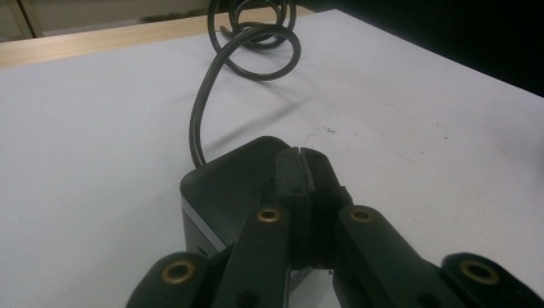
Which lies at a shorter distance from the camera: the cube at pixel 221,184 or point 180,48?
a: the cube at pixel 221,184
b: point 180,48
a
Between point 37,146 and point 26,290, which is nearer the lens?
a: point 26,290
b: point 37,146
a
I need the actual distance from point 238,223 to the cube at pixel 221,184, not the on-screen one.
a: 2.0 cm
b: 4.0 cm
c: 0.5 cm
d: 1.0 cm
a
